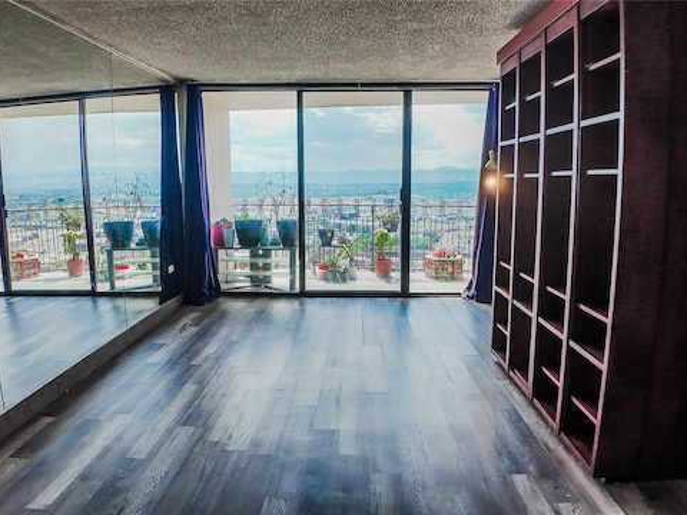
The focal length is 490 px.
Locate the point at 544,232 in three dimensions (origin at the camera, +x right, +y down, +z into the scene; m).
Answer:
(1.24, -0.15, 3.00)

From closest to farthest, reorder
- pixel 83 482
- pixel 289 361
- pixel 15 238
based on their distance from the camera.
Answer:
pixel 83 482 < pixel 15 238 < pixel 289 361

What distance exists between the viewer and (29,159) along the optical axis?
125 inches

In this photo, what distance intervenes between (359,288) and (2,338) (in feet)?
13.3

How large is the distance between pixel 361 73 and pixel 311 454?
3922 mm

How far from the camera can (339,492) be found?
2.25 meters

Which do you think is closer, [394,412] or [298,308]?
[394,412]

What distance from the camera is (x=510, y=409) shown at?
10.1ft

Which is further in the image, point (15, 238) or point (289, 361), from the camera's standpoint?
point (289, 361)

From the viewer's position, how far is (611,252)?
2576mm

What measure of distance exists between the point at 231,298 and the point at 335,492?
409 centimetres

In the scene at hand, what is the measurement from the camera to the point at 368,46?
4009 millimetres

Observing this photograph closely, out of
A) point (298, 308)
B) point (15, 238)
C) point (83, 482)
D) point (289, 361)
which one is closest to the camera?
point (83, 482)

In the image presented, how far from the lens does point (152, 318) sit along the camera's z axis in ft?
16.0

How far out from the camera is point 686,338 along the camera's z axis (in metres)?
2.16

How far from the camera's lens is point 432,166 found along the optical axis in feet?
19.6

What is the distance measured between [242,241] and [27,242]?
10.3 feet

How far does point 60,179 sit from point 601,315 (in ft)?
11.9

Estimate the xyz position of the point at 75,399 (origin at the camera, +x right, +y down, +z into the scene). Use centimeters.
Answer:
(-178, 94, 323)

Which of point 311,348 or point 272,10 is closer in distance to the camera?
point 272,10

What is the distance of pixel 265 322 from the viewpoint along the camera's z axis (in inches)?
196

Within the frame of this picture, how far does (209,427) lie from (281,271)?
11.4ft

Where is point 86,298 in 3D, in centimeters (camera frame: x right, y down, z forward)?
(-200, 32, 379)
